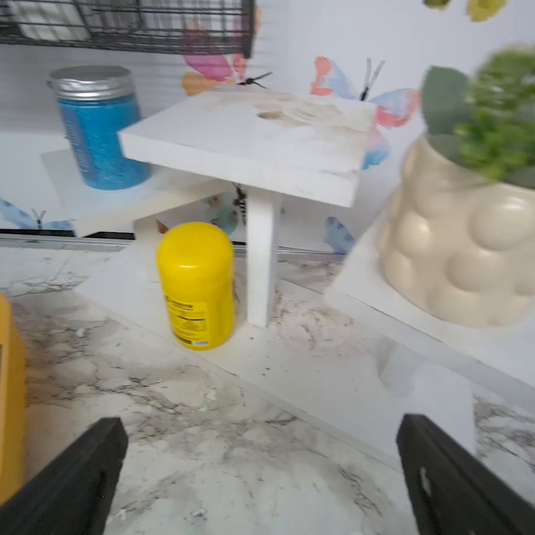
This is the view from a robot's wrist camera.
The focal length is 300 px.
### how much further forward from the gripper tips to the yellow bottle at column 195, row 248
A. 34.5 centimeters
B. 18.1 centimeters
C. 126.2 centimeters
D. 66.0 centimeters
B. 18.1 centimeters

### Where's the yellow bottle relative to the claw, left or right?
A. right
B. left
B. left

